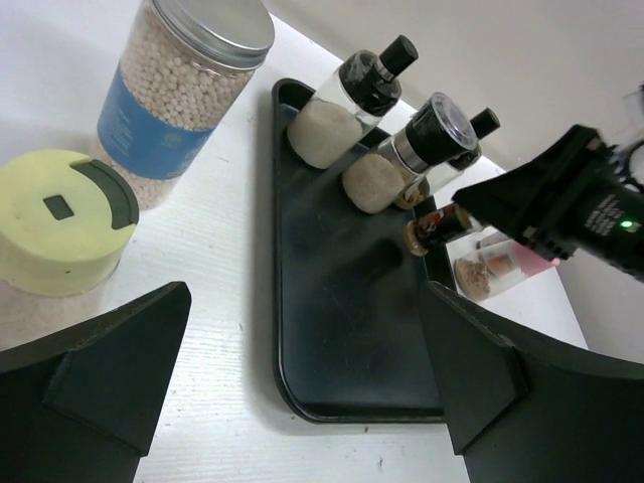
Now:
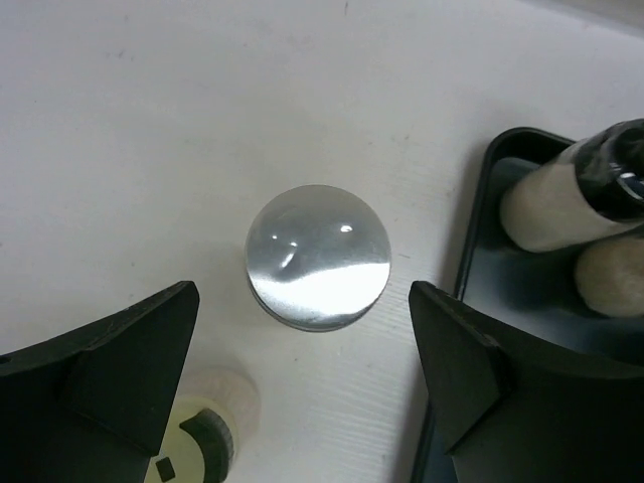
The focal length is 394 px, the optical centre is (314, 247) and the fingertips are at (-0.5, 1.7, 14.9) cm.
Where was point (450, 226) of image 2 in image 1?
[255, 144]
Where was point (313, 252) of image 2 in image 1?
out of view
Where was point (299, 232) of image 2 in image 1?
out of view
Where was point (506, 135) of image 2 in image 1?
[281, 82]
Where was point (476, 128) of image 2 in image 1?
[256, 77]
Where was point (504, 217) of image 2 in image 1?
[292, 139]
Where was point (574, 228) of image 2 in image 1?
[344, 128]
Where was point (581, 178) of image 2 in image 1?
[345, 82]
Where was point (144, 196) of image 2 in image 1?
out of view
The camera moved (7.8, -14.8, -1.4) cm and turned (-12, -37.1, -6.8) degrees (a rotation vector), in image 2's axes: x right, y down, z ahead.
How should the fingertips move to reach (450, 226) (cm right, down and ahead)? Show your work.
Match in image 1: (255, 144)
Lens distortion: small
With the camera's turn undone = (255, 144) rotated by (12, 37.1, 6.8) degrees = (560, 33)
Parallax in y = 33 - 226 = -193 px
Pixels from centre = 33 - 247 = -214 px
Depth = (focal length × move down - pixels from centre × move ahead) / parallax = (394 × (-14.8) - (-214) × (-1.4)) / (-193) = (-5831.2 - 299.6) / (-193) = -6130.8 / (-193) = 31.8 cm
Right of the camera = (x - centre x) × depth / focal length = (450 - 314) × 31.8 / 394 = 11.0 cm
Down from the camera = (y - centre y) × depth / focal length = (226 - 247) × 31.8 / 394 = -1.7 cm
From the fingertips = (right, down, depth) - fingertips = (11.0, -1.7, 31.8) - (-0.5, 1.7, 14.9) = (11.5, -3.4, 16.9) cm
Is that point where the fingertips would close? no
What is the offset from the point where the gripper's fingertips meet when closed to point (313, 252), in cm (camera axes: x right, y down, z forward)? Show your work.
Match in image 1: out of view, so can't triangulate
Depth ≈ 15.3 cm
Right of the camera = (x - centre x) × depth / focal length = (313 - 314) × 15.3 / 394 = 0.0 cm
Down from the camera = (y - centre y) × depth / focal length = (252 - 247) × 15.3 / 394 = 0.2 cm
From the fingertips = (right, down, depth) - fingertips = (0.0, 0.2, 15.3) - (-0.5, 1.7, 14.9) = (0.5, -1.5, 0.4) cm
Is that point where the fingertips would close? maybe
